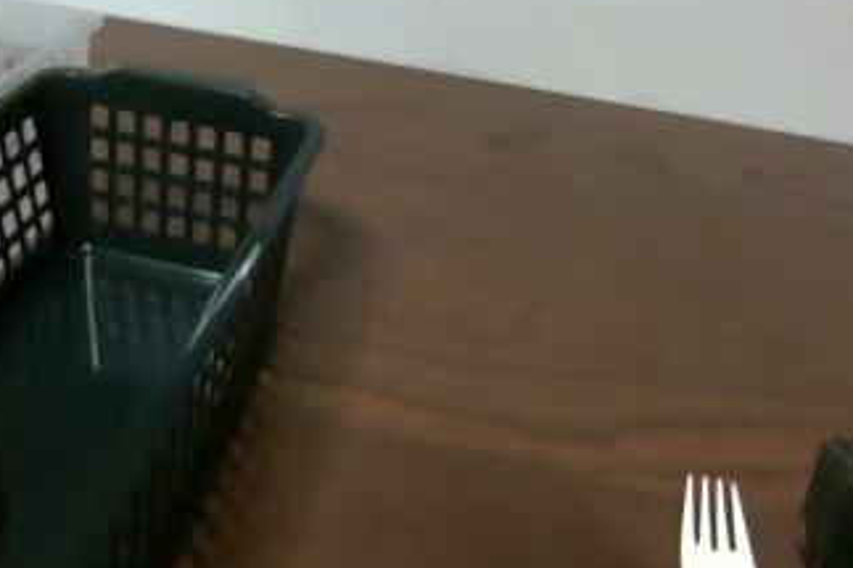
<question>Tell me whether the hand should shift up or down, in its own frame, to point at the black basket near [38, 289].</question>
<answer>In the gripper frame, the vertical direction toward the black basket near [38, 289] is down.</answer>
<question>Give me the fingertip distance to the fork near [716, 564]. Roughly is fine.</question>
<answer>The fingertips are 24 cm from the fork near [716, 564].</answer>
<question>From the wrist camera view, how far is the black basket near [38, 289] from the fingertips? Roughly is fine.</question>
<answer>Estimated at 31 cm.</answer>
